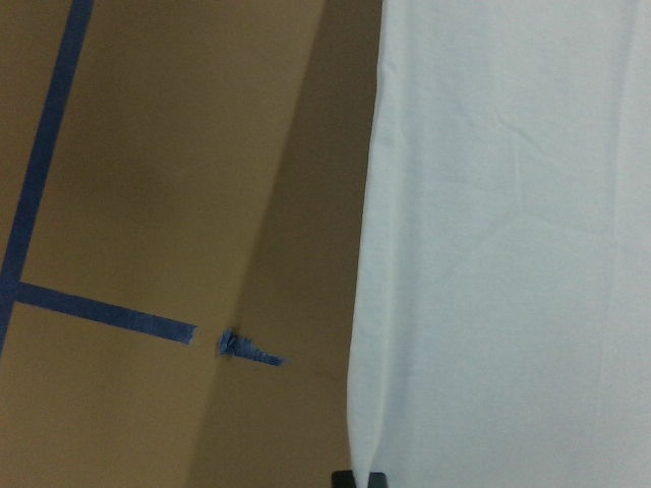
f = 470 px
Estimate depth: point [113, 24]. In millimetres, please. About 227 millimetres
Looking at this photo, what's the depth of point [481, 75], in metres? About 0.235 metres
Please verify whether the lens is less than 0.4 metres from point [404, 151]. Yes
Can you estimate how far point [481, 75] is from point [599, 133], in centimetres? About 6.8 centimetres
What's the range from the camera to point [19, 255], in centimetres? About 22.7 centimetres
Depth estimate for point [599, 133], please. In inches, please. About 9.4 inches
